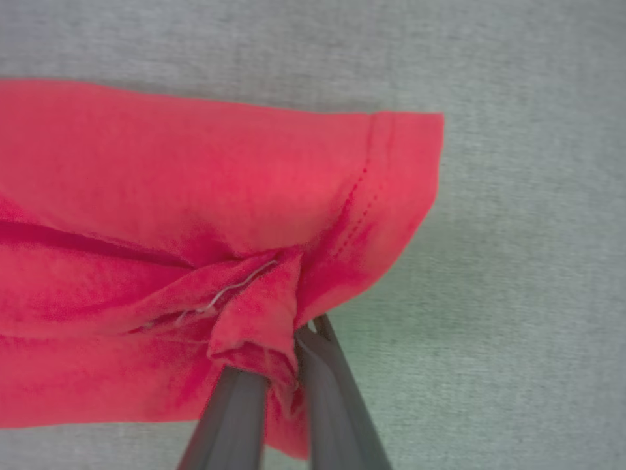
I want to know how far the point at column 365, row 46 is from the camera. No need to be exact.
126 mm

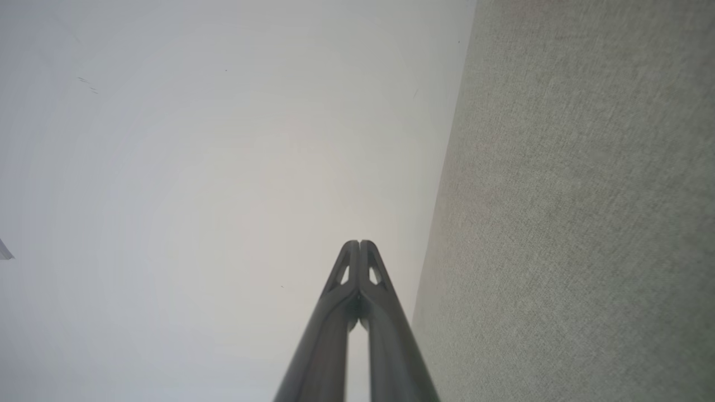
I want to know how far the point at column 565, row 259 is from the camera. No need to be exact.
155 mm

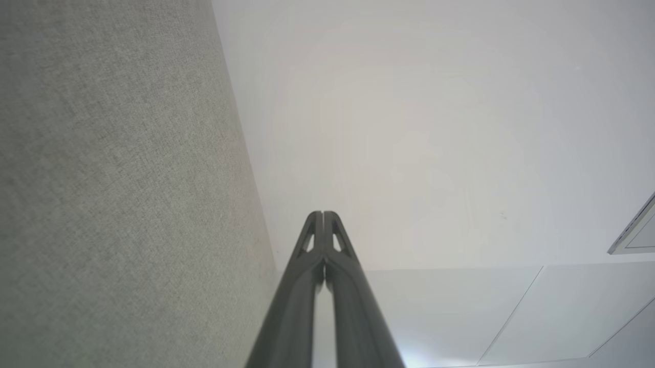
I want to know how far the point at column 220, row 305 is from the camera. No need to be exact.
252 mm

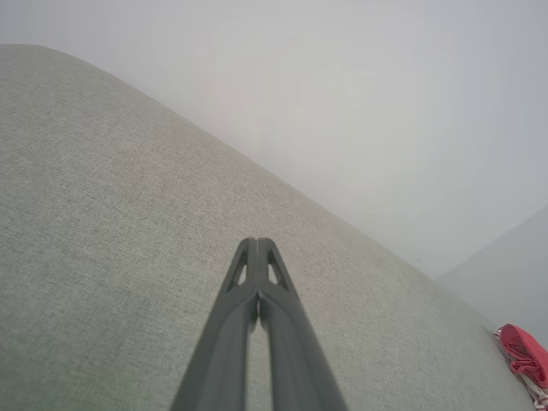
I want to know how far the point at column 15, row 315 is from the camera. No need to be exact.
141 mm

